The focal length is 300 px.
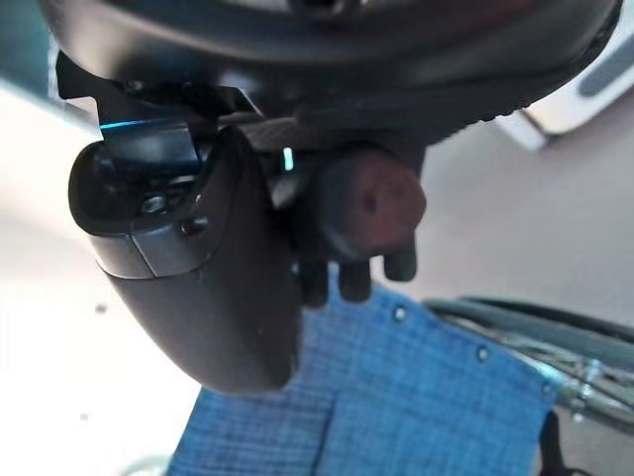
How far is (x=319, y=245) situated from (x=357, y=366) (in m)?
0.145

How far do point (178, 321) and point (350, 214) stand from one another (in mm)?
47

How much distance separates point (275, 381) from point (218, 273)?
39mm

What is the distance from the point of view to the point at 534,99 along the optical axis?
6.4 centimetres

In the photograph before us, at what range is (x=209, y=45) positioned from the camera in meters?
0.047

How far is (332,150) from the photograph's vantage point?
74 millimetres

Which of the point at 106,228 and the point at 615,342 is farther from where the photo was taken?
the point at 615,342

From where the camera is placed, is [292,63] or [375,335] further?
[375,335]

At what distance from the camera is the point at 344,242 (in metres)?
0.077

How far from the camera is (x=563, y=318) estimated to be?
233 mm

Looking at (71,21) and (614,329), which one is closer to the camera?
(71,21)

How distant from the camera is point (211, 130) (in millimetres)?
63

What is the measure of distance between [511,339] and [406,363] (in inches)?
3.27

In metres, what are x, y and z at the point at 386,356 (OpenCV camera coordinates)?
(0.048, 0.076, 0.210)

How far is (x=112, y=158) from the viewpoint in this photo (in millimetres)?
64

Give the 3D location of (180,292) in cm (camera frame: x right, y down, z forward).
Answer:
(-2.9, 1.0, 6.4)

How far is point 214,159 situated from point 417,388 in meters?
0.219

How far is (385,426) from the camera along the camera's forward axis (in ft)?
0.682

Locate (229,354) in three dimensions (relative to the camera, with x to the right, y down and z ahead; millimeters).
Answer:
(-22, 27, 75)

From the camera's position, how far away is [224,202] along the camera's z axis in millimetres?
64

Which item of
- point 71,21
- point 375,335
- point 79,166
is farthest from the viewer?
point 375,335

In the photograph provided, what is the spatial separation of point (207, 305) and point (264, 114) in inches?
1.68

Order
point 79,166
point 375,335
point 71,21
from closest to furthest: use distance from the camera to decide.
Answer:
point 71,21 → point 79,166 → point 375,335
